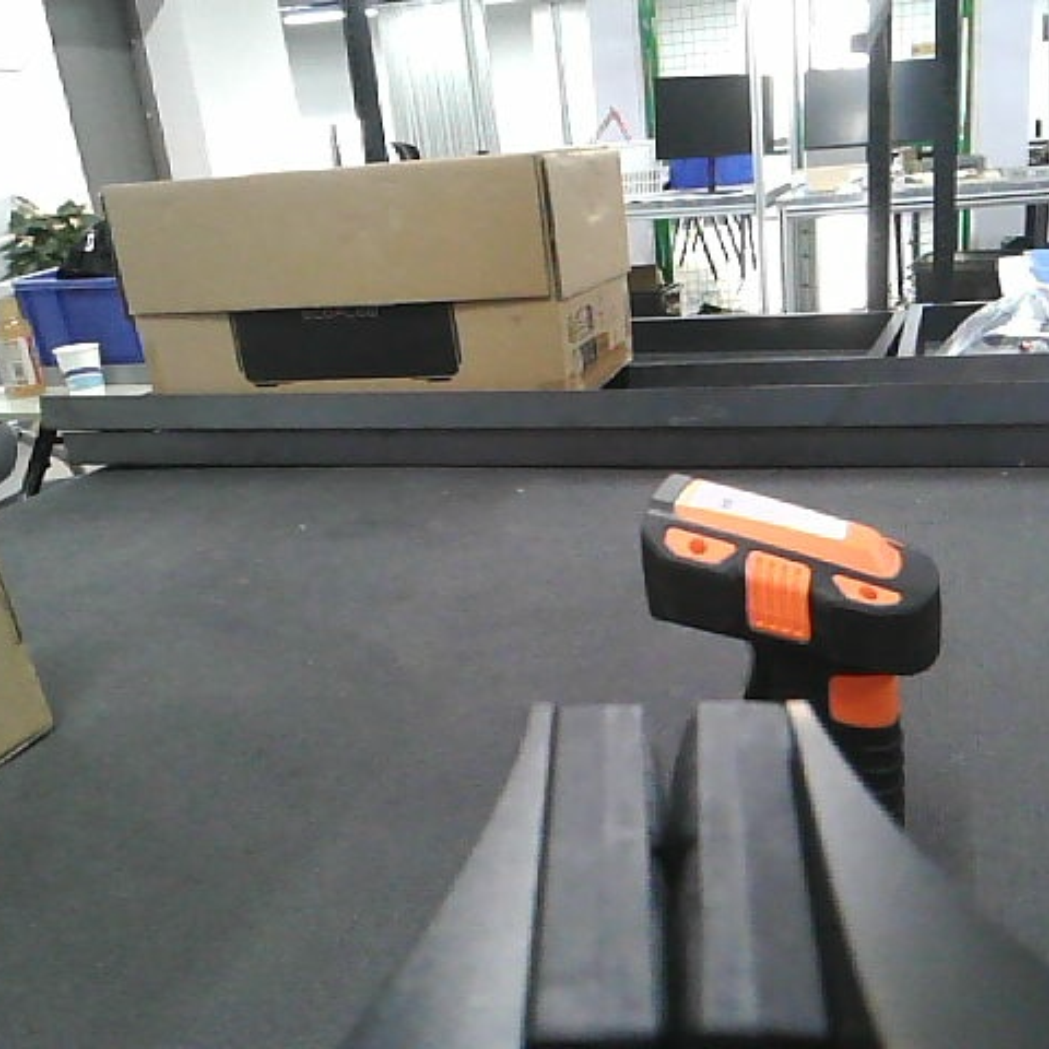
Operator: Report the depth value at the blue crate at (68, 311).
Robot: It's 1.916 metres away.
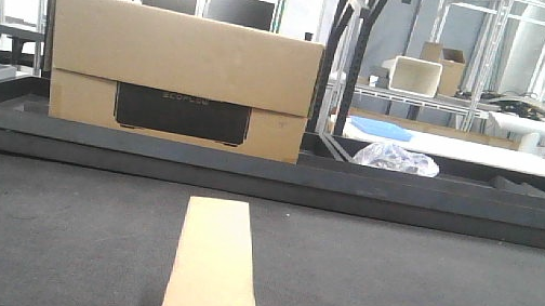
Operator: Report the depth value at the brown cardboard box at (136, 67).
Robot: It's 0.952 metres away.
